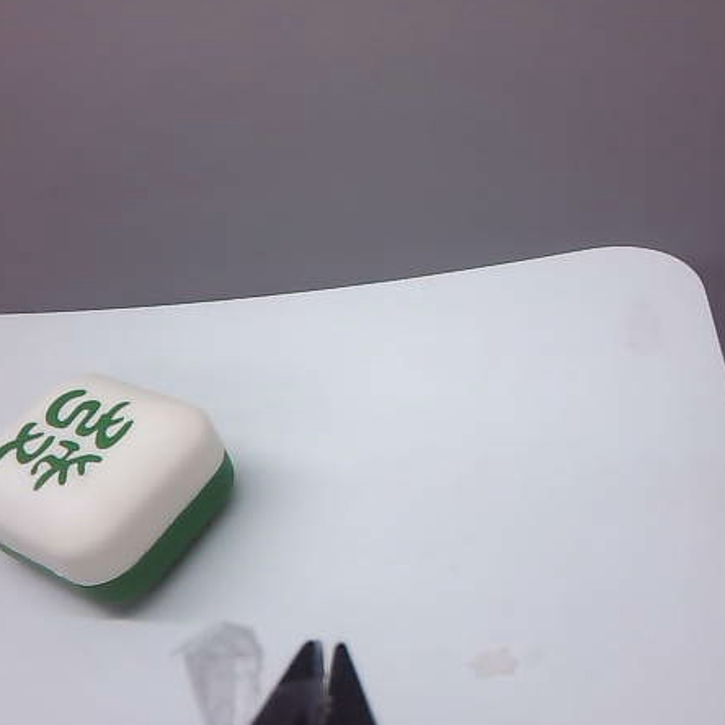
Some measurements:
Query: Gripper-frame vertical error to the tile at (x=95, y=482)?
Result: 12 centimeters down
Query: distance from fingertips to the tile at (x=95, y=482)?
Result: 24 centimeters
